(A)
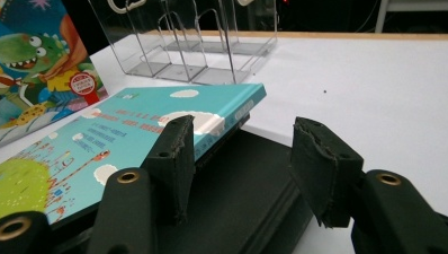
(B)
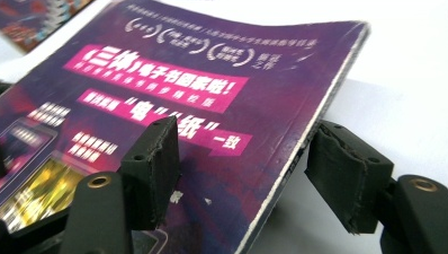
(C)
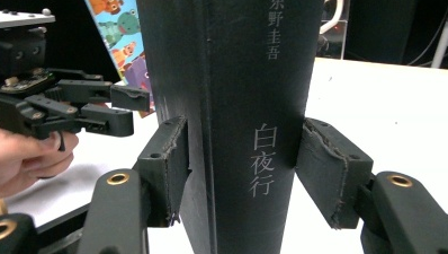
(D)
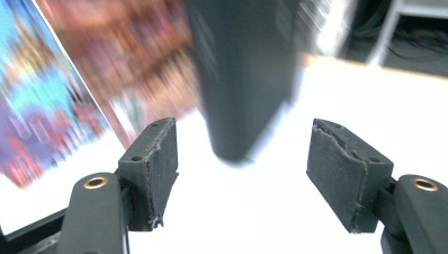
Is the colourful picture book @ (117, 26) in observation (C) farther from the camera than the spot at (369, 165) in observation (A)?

yes

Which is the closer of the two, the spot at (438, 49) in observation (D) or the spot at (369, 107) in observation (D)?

the spot at (369, 107) in observation (D)

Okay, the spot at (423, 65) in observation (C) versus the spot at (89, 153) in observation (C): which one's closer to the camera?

the spot at (89, 153) in observation (C)

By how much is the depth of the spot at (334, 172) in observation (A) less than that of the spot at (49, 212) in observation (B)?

1.0 in

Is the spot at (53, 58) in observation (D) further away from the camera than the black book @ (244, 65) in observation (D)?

yes

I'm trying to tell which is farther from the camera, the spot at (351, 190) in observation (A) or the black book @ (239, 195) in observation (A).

the black book @ (239, 195) in observation (A)

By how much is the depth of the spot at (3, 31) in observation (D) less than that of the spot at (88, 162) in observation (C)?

5.2 in

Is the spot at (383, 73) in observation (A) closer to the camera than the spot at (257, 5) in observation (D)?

no

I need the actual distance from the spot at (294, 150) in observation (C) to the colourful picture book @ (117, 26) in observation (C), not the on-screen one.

13.6 in

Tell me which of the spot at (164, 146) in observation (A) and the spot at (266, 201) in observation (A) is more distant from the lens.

the spot at (266, 201) in observation (A)

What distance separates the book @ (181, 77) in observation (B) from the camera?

5.7 in

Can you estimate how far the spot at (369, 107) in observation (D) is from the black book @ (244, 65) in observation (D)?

7.1 in

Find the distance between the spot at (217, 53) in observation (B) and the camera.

5.8 in

